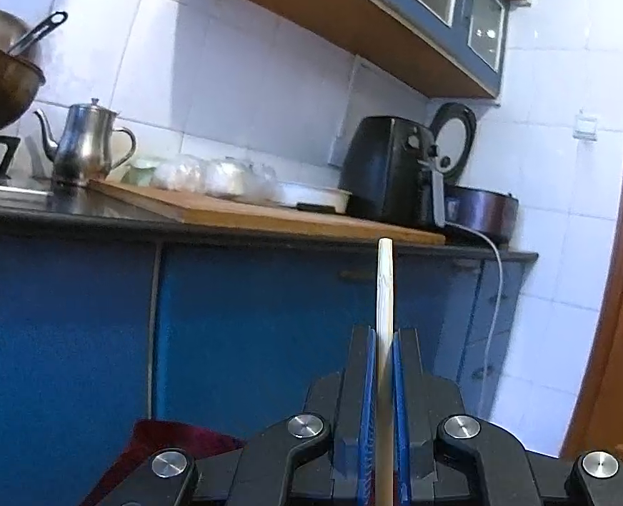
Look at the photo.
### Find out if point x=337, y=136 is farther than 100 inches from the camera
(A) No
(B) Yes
(A)

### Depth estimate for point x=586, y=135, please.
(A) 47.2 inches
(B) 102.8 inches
(A)

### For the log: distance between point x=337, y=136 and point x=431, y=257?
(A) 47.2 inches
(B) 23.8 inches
(B)

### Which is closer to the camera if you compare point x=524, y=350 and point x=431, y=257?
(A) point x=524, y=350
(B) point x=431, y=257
(B)

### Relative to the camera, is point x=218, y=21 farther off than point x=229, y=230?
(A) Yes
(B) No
(A)

